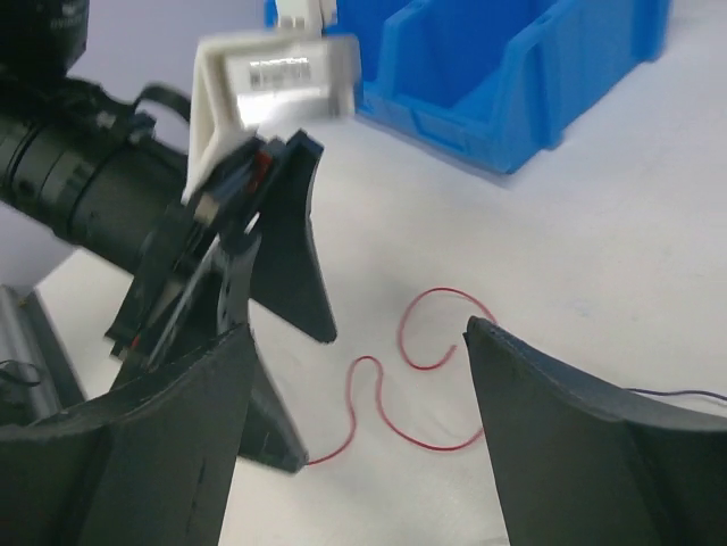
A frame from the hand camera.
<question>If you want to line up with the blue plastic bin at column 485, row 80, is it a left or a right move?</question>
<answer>From the hand's current position, the blue plastic bin at column 485, row 80 is to the right.</answer>
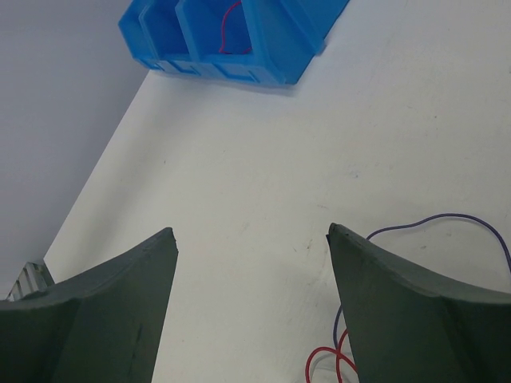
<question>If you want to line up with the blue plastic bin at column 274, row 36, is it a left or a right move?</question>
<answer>From the hand's current position, the blue plastic bin at column 274, row 36 is to the right.</answer>
